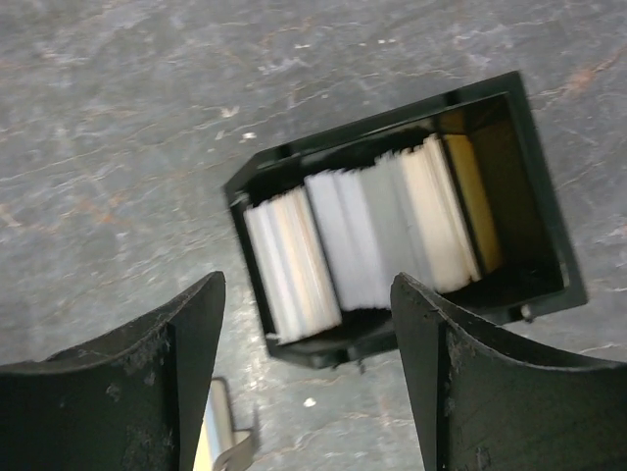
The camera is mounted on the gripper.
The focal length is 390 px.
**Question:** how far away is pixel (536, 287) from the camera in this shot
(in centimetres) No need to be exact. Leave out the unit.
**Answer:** 20

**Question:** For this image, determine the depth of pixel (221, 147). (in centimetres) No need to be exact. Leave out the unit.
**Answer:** 29

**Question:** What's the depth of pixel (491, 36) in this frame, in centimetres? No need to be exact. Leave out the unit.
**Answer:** 26

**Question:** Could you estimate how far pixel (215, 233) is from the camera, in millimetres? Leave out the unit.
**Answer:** 294

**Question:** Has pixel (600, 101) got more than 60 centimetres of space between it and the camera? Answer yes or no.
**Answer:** no

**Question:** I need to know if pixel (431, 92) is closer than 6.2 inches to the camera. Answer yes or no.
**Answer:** no

